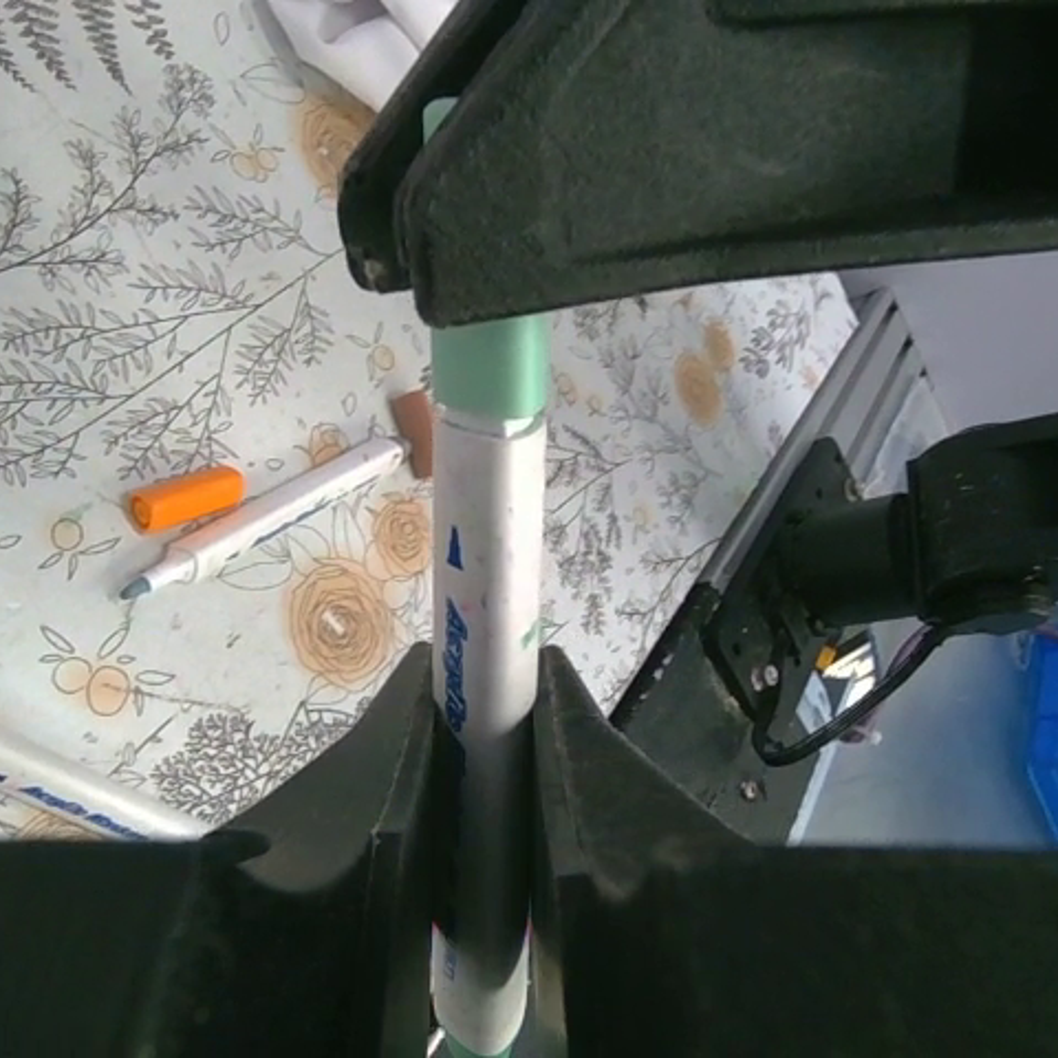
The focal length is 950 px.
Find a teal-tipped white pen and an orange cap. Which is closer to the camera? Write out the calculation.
Teal-tipped white pen: at (488, 353), depth: about 9.4 cm
Orange cap: at (197, 494), depth: about 26.5 cm
Compare the depths: 9.4 < 26.5
Closer: teal-tipped white pen
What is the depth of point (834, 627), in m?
0.492
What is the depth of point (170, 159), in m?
0.292
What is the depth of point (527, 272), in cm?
8.4
